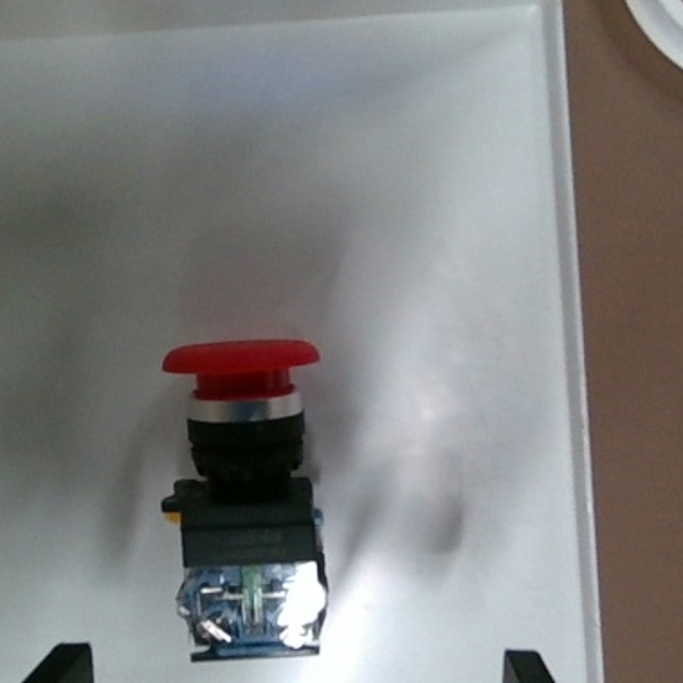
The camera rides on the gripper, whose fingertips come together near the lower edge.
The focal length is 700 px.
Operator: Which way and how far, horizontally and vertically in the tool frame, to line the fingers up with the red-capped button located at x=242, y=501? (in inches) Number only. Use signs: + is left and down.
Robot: +0.6, -1.4
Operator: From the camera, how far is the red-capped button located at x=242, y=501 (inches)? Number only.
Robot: 6.8
